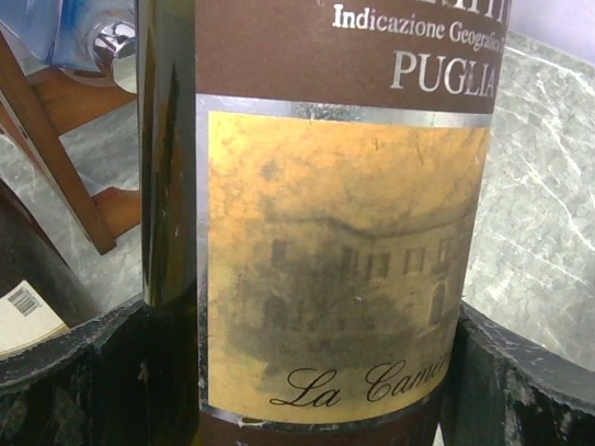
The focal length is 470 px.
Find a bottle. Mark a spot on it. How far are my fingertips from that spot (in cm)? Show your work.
Where the fingertips would meet: pixel (303, 295), depth ≈ 14.9 cm
Bottle: pixel (316, 132), depth ≈ 7.1 cm
Forward = object depth − fingertip depth = 7.1 − 14.9 = -7.8 cm
Right of the fingertips ≈ 0.5 cm
Down from the fingertips ≈ -3.4 cm
Straight-line distance = √(forward² + right² + down²) = √((-7.8)² + 0.5² + (-3.4)²) = 8.5 cm
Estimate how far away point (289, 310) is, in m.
0.078
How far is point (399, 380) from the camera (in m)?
0.086
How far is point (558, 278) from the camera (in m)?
0.384
